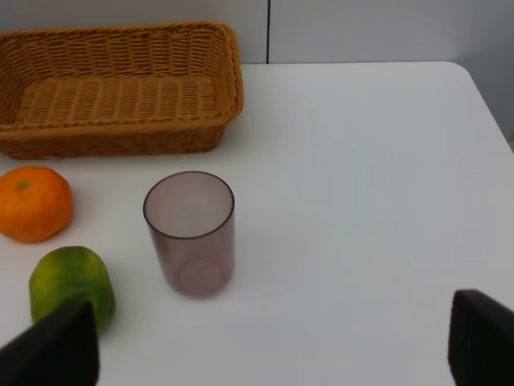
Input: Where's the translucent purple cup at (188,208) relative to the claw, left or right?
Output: left
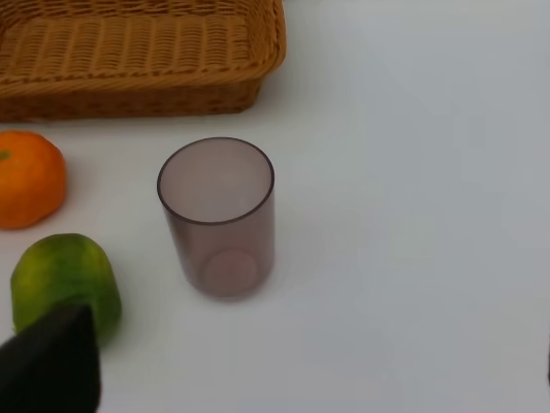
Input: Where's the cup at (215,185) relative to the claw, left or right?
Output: left
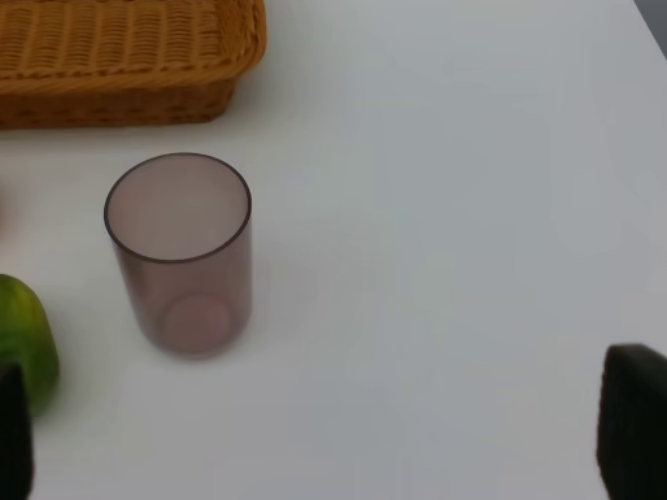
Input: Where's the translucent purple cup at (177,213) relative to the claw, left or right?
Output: left
